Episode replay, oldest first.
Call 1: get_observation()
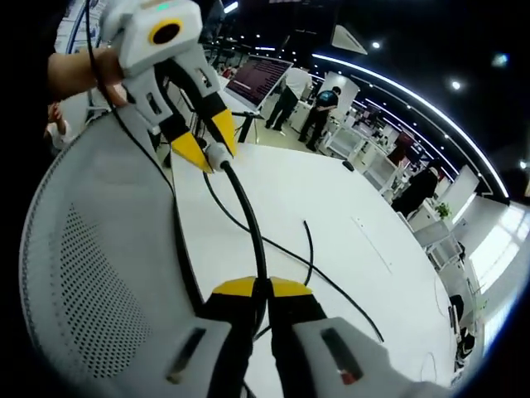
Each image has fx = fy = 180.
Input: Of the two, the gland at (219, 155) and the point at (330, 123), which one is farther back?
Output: point at (330, 123)
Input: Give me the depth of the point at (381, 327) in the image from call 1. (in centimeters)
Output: 28.6
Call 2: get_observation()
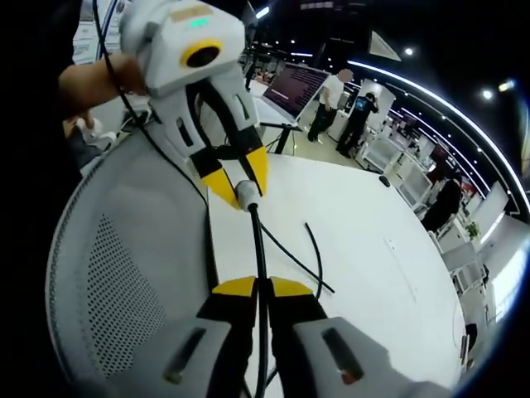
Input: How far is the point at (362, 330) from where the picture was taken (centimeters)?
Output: 26.2
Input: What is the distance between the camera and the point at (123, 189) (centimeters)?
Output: 14.3
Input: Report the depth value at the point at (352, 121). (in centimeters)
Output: 303.4
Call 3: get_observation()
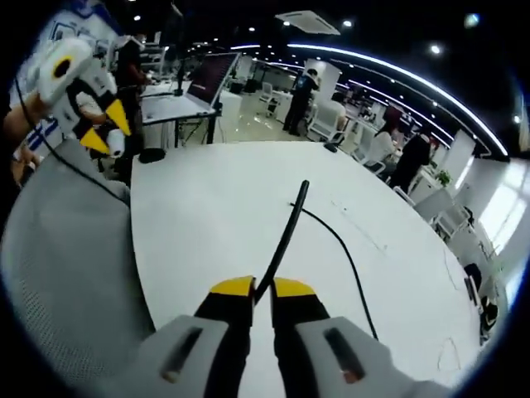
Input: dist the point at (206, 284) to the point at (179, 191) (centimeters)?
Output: 26.7
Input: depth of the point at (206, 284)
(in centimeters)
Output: 26.7
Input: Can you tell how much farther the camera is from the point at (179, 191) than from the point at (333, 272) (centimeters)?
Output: 8.3
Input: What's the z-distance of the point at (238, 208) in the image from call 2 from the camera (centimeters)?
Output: 16.1
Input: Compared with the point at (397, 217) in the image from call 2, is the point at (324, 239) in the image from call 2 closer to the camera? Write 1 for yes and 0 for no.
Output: 1
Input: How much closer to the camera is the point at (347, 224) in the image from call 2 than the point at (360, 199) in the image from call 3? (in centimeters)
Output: 11.7
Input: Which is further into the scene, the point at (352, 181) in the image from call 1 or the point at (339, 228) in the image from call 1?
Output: point at (352, 181) in the image from call 1
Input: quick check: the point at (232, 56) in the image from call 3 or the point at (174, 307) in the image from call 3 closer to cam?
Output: point at (174, 307) in the image from call 3
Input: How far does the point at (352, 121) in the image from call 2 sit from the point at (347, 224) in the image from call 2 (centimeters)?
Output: 342.7
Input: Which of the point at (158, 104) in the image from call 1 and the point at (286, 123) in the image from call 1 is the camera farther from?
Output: point at (286, 123) in the image from call 1
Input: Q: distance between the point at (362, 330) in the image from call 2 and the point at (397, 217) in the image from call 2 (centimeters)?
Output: 64.1
